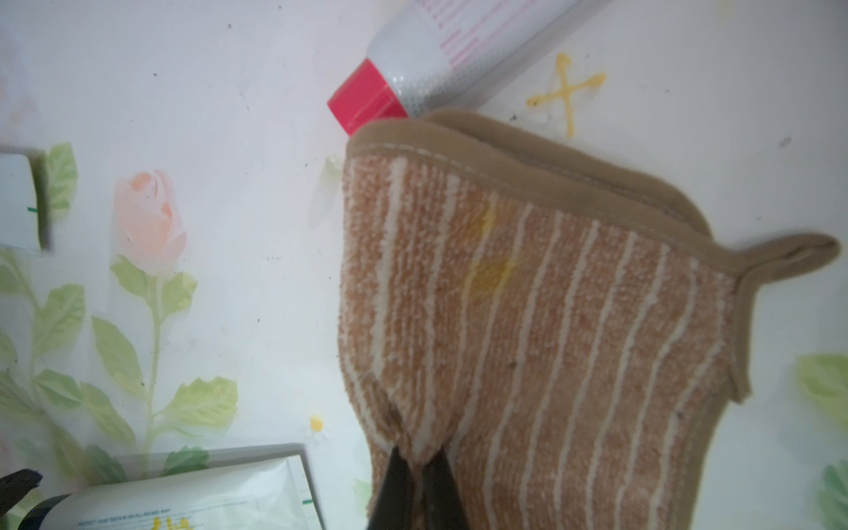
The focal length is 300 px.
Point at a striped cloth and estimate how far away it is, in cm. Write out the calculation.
Pixel: (550, 321)
Opposite edges: (339, 317), (750, 329)
Size in pixels = √((750 − 339)² + (329 − 317)²) = 411 px
Real size ≈ 15.0 cm
Depth = focal length × real size ÷ size in pixels = 300 × 15.0 ÷ 411 = 10.9 cm
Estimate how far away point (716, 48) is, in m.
0.10
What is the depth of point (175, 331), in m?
0.16
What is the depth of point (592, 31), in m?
0.11
